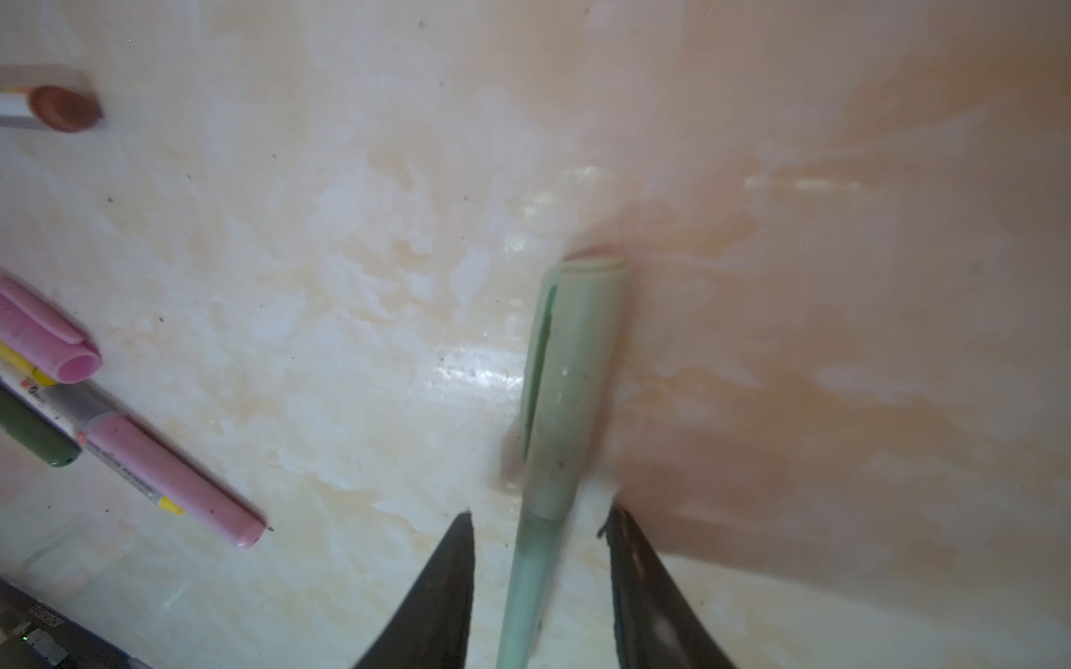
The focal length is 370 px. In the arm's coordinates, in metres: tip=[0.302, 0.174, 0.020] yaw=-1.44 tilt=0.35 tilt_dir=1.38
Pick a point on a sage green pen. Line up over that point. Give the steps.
Sage green pen: at (570, 371)
Spot straight below the gripper: (538, 527)
Offset right in the picture ≈ 0.008 m
Offset up in the picture ≈ 0.043 m
Picture right, in the arm's axes = (cos(yaw), sin(yaw)) = (cos(-1.44), sin(-1.44)) = (0.130, -0.991)
Picture up, in the arm's axes = (-sin(yaw), cos(yaw)) = (0.991, 0.130)
Move = offset right · picture right + offset up · picture up = 0.008 · (0.130, -0.991) + 0.043 · (0.991, 0.130) = (0.044, -0.002) m
Goal = tip + move = (0.302, 0.174) + (0.044, -0.002) = (0.346, 0.172) m
Length of the move = √(0.044² + (-0.002)²) = 0.044 m
Lined up before the move (within 0.02 m)? 0.044 ≥ 0.02, so no
